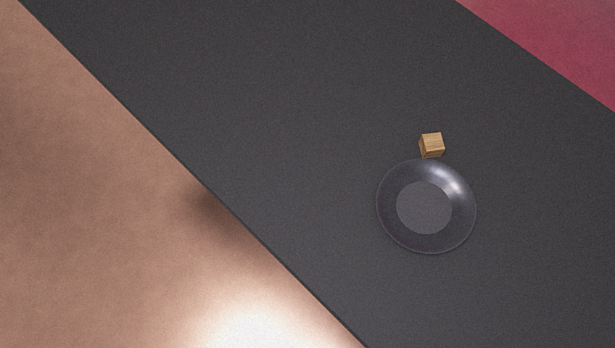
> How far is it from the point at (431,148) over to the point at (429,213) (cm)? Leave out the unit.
11
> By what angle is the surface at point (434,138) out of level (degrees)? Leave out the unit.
0
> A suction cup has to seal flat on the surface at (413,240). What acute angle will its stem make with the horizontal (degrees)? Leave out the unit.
65
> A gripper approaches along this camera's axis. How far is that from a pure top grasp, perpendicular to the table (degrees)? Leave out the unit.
22
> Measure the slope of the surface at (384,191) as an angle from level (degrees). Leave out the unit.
25
